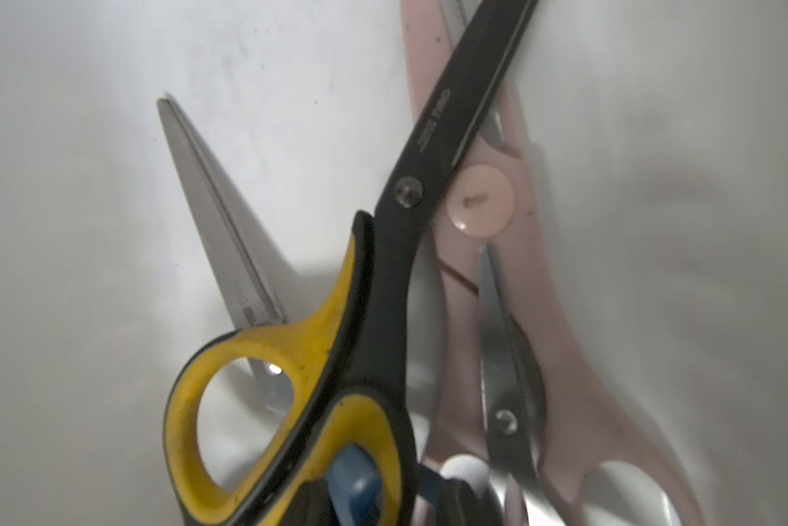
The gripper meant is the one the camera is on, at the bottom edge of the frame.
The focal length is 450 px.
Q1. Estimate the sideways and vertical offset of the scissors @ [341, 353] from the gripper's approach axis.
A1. left 1.0cm; up 2.1cm

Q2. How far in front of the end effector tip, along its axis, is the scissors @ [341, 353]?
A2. 2.1cm

